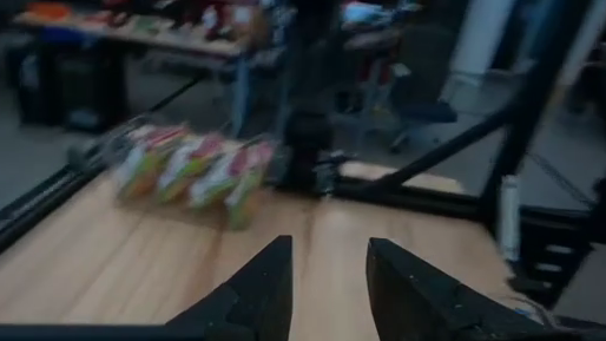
Compute the depth of pixel (134, 266) in camera coordinates.

49.4 cm.

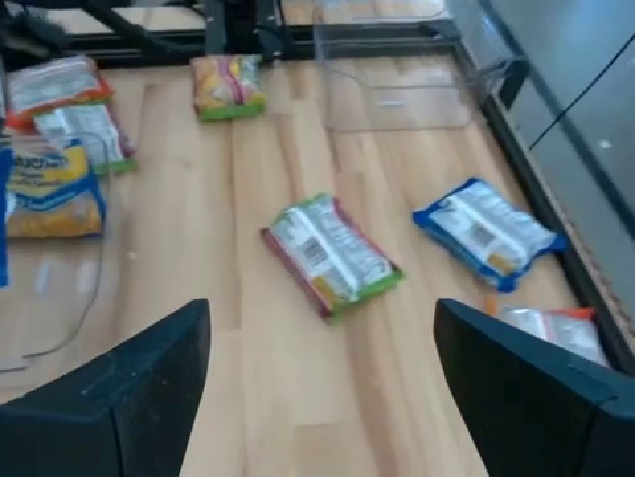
Compute the depth of pixel (16, 367) in camera coordinates.

41.5 cm.

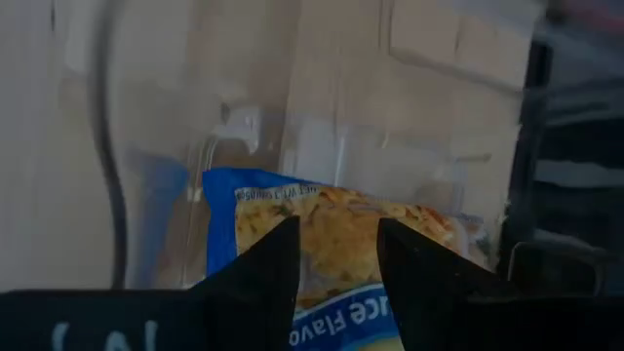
Compute the depth of pixel (410, 305) in camera coordinates.

7.9 cm.

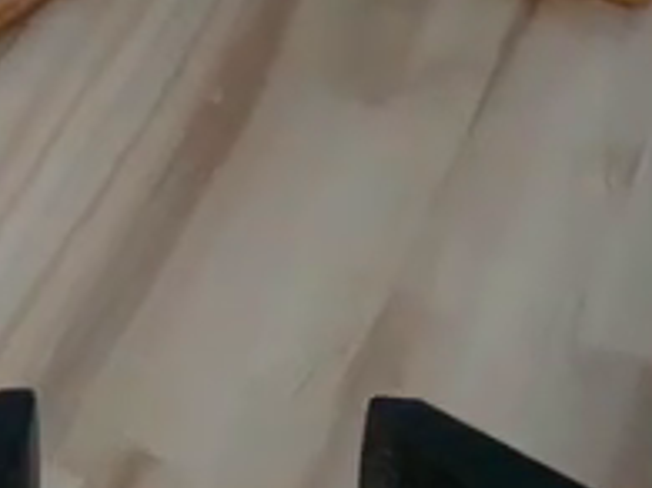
Compute the depth of pixel (590, 165) in camera coordinates.

63.6 cm.

